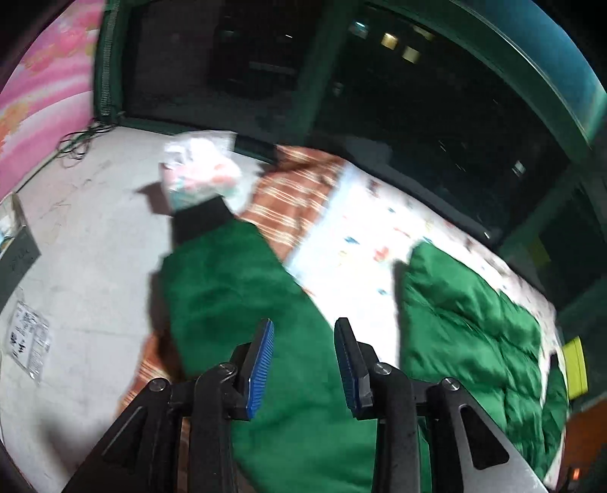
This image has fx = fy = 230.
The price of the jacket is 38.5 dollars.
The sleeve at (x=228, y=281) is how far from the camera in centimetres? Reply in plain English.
It's about 24 cm away.
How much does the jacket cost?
The jacket costs 38.5 dollars.
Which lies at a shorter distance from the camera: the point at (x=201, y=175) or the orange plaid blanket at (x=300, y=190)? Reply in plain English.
Going with the point at (x=201, y=175).
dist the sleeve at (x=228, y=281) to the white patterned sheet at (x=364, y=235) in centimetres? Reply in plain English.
My estimate is 25 cm.
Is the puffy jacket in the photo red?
No, it's green.
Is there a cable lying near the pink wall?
Yes, a dark one.
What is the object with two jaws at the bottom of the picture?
A black robot gripper.
